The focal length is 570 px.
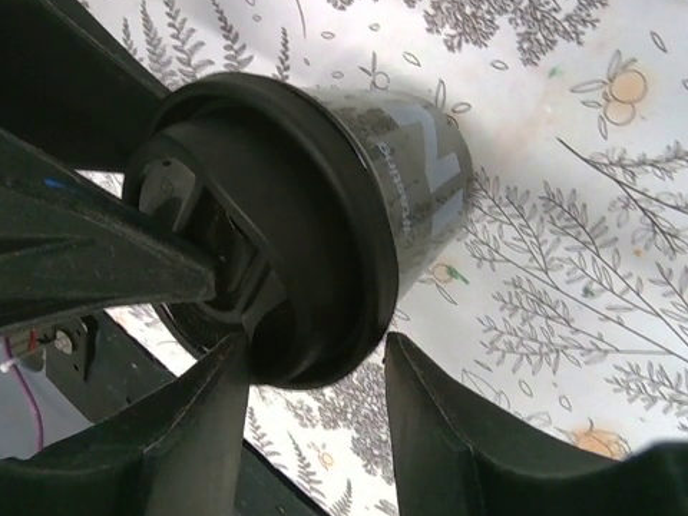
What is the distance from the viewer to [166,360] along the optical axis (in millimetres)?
367

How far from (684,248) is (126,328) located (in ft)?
1.087

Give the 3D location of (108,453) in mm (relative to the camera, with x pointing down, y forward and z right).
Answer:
(25, 70, -30)

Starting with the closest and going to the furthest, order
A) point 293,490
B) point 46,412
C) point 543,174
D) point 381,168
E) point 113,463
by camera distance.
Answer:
point 113,463 → point 381,168 → point 543,174 → point 293,490 → point 46,412

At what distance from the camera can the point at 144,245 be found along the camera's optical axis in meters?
0.136

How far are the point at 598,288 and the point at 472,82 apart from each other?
85 mm

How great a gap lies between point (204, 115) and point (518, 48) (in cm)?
10.9

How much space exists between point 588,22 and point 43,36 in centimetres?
16.0

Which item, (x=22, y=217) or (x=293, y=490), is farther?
(x=293, y=490)

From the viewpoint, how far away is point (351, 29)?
0.722 feet

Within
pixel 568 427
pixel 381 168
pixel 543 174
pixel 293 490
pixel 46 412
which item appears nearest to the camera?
pixel 381 168

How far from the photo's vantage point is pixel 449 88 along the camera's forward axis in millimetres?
207

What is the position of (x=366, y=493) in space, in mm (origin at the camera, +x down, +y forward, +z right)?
(128, 302, 12)

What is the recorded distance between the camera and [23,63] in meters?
0.157

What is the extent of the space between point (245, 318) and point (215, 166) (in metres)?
0.043

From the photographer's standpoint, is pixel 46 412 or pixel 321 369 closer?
pixel 321 369

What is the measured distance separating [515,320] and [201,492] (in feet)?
0.524

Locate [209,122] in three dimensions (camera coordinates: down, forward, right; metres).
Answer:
(-0.033, 0.138, -0.033)

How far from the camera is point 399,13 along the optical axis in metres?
0.208

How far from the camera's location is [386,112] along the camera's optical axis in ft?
0.546

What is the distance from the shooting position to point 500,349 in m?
0.229

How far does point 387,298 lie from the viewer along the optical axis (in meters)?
0.136

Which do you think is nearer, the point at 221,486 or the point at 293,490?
the point at 221,486
